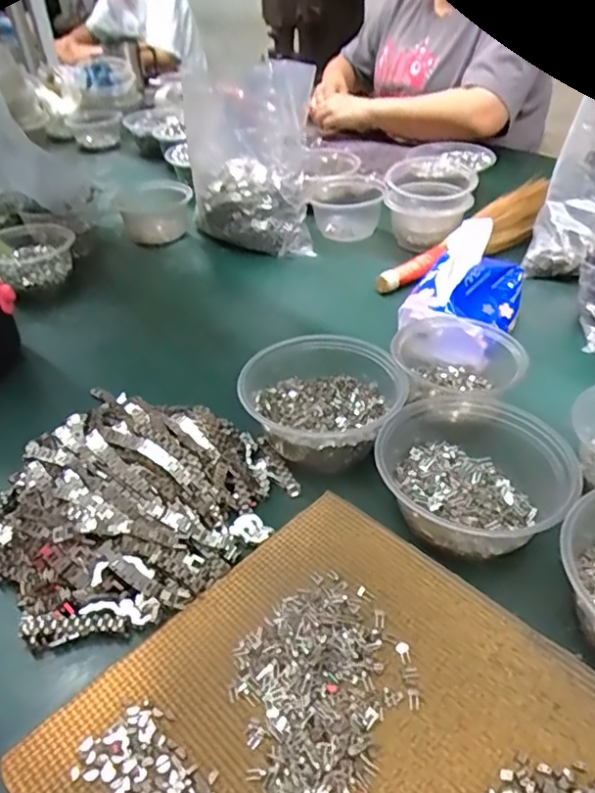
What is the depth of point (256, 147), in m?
0.719
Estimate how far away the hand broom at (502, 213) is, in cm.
75.4
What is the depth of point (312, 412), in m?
0.468
